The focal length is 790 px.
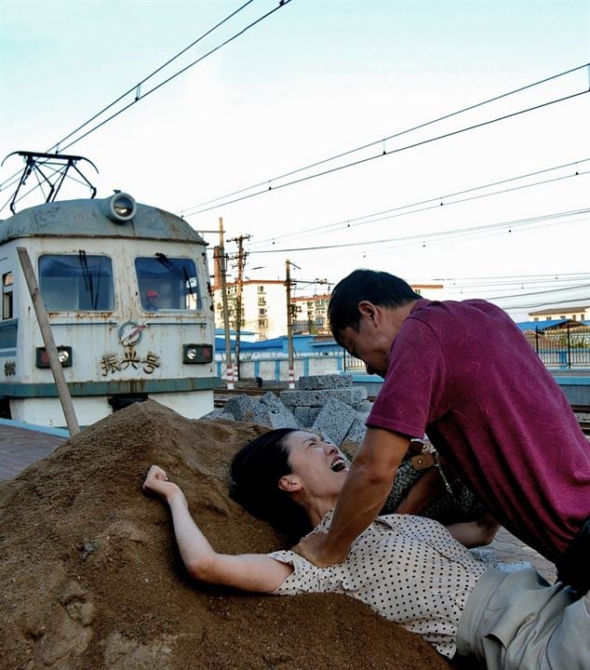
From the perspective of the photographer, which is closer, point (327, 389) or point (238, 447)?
point (238, 447)

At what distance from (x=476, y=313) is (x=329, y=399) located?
6105 mm

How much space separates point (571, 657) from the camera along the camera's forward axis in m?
2.04

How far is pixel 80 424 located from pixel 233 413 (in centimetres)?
189

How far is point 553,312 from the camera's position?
75000 mm

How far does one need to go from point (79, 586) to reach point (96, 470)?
61 centimetres

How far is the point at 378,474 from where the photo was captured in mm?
2098

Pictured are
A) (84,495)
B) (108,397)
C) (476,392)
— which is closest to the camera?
(476,392)

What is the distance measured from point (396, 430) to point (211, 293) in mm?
8463

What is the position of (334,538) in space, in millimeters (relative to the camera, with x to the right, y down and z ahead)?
(120, 617, 2383)

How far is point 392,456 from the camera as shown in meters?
2.09

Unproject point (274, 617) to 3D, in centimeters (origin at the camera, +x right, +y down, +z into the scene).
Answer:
(-6, 84, 235)

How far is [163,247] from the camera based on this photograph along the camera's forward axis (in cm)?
1016

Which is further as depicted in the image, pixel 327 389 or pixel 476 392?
pixel 327 389

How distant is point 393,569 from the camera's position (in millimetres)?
2461

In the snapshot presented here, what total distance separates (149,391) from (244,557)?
24.7 feet

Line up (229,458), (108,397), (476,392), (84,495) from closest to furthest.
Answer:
(476,392)
(84,495)
(229,458)
(108,397)

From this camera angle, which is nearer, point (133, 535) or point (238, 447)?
point (133, 535)

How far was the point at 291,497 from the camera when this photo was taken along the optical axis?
280 centimetres

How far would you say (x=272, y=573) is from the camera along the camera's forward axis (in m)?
2.42

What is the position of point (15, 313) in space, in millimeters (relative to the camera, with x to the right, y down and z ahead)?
(-3426, -268, 9625)

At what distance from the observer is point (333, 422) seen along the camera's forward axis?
7.64 m

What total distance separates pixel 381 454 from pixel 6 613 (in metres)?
1.18
